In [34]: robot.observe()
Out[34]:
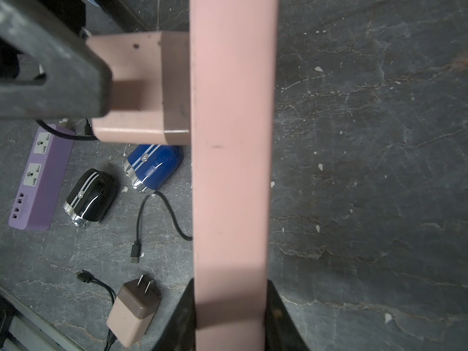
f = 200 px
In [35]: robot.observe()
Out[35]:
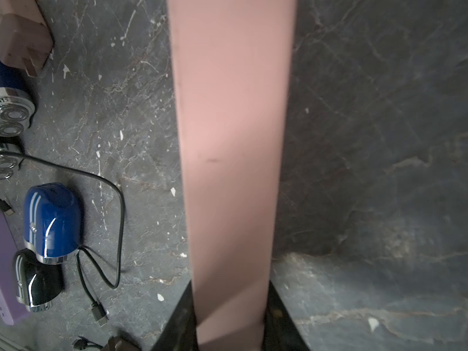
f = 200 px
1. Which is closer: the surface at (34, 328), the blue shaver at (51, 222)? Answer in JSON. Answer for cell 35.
{"result": "blue shaver at (51, 222)"}
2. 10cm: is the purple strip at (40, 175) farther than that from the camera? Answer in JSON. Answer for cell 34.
{"result": true}
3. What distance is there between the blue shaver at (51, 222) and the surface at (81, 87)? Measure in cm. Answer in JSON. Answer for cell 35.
{"result_cm": 11}
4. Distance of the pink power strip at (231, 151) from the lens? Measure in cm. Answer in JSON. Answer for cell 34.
{"result_cm": 6}
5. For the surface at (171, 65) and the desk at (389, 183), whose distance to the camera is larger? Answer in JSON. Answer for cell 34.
{"result": "desk at (389, 183)"}
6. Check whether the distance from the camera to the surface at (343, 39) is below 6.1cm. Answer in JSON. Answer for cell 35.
{"result": false}
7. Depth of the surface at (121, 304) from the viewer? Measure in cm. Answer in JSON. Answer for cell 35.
{"result_cm": 21}
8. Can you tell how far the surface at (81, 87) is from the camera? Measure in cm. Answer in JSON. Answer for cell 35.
{"result_cm": 17}
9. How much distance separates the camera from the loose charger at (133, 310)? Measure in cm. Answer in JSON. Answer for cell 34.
{"result_cm": 20}
